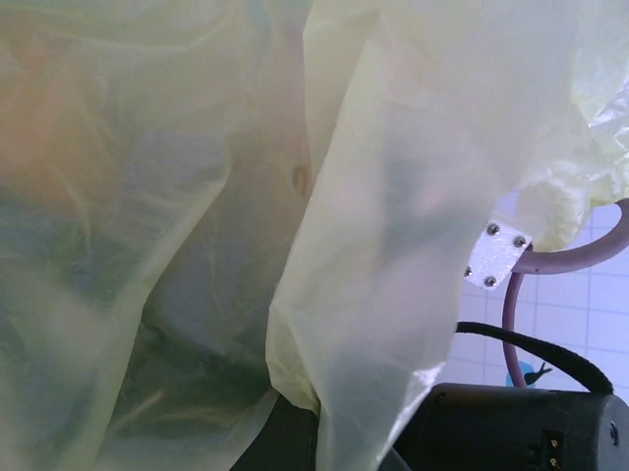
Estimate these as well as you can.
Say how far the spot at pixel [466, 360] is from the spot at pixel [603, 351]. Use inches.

~9.0 inches.

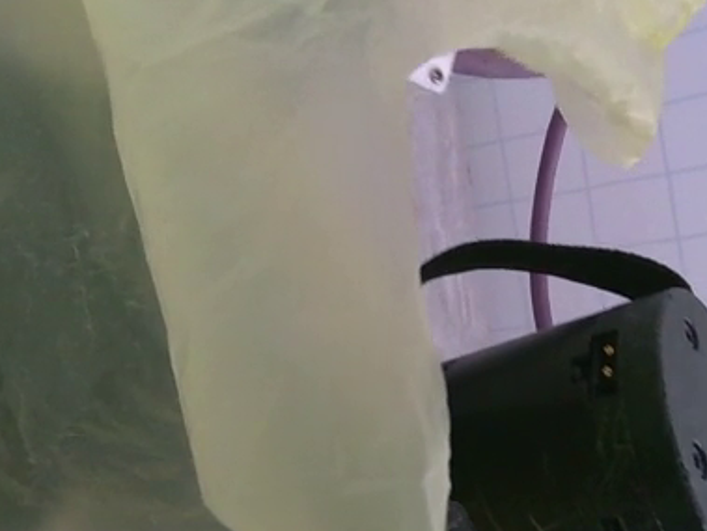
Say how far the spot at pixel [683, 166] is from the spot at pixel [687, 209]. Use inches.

~1.8 inches.

